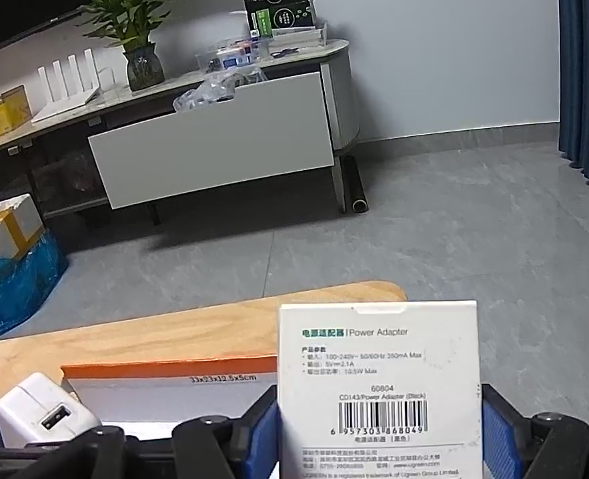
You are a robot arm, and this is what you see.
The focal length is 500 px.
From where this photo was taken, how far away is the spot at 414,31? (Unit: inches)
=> Roughly 56.8 in.
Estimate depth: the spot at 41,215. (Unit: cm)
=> Roughly 139.3 cm.
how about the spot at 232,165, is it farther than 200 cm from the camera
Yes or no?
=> No.
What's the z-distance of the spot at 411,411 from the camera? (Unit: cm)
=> Roughly 11.8 cm.
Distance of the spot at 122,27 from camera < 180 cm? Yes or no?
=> Yes.
